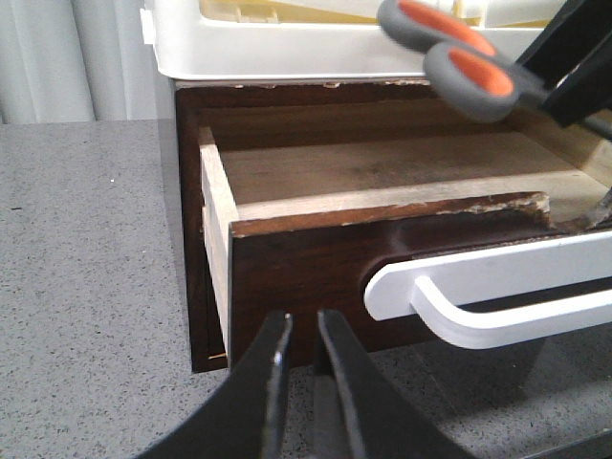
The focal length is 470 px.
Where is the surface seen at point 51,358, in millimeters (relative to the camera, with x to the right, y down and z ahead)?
(-185, 107, 345)

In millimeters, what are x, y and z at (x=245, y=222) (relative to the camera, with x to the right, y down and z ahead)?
(-22, 4, 168)

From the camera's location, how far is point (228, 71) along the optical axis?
9.69 inches

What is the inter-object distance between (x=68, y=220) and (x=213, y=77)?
1.078 ft

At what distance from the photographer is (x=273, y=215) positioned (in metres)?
0.309

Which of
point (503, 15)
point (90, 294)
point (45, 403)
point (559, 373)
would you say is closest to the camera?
point (503, 15)

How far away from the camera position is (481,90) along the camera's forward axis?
19.6cm

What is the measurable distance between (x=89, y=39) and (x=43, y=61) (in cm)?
6.9

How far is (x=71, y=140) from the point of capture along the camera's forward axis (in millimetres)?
660

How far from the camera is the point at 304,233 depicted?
171 millimetres

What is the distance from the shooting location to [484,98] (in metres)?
0.194

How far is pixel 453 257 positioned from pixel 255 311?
0.084 m

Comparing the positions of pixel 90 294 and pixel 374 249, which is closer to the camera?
pixel 374 249

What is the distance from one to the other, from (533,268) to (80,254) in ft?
1.289

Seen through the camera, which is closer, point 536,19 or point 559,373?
point 536,19

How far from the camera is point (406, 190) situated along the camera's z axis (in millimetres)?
345

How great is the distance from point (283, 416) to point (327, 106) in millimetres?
217

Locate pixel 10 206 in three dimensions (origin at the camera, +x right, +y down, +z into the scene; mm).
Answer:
(-316, -5, 509)

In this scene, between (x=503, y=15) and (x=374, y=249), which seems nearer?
(x=374, y=249)

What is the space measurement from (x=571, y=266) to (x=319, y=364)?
0.570 ft

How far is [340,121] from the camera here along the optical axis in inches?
16.69

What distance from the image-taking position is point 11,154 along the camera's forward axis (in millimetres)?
612

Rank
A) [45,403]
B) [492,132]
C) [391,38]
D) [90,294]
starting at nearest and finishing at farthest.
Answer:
[391,38] < [45,403] < [90,294] < [492,132]
